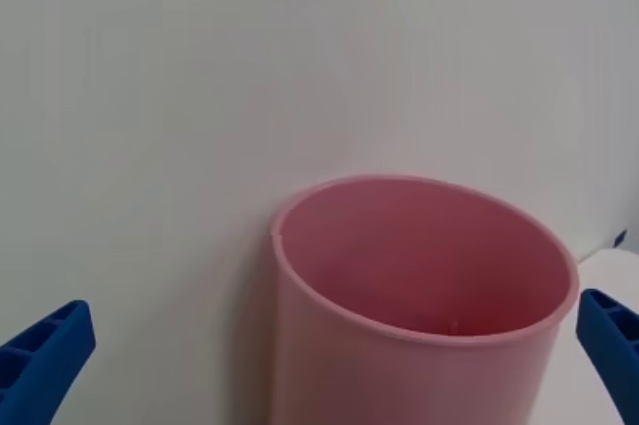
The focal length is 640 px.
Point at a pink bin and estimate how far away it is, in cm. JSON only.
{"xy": [437, 317], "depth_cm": 45.1}
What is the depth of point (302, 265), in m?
0.39
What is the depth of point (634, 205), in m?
0.80
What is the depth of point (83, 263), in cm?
30.2
